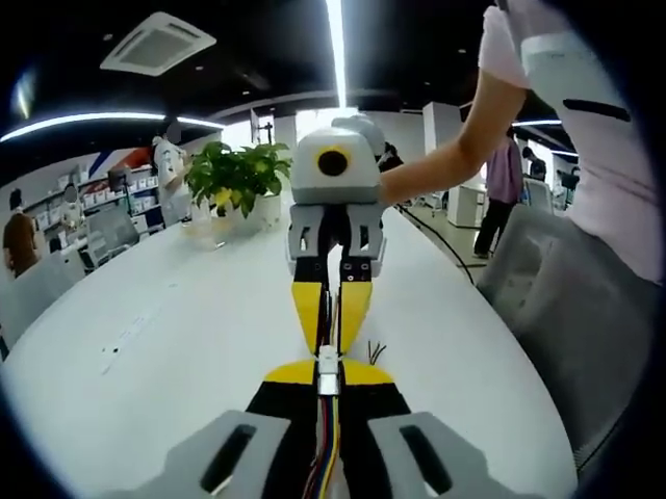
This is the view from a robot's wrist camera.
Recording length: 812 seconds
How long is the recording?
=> 812 seconds
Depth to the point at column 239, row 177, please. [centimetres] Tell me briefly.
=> 57.7 centimetres or so.
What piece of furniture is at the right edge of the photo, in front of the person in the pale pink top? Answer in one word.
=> Chair
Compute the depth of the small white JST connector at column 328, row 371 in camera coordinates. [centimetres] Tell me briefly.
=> Around 10.6 centimetres.
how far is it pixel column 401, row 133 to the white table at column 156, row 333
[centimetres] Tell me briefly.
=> Somewhere around 614.9 centimetres.
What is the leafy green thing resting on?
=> It is resting on the white table.
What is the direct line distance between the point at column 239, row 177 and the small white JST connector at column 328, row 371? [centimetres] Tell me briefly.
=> approx 61.8 centimetres
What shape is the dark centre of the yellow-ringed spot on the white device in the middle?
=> The dark centre is round.
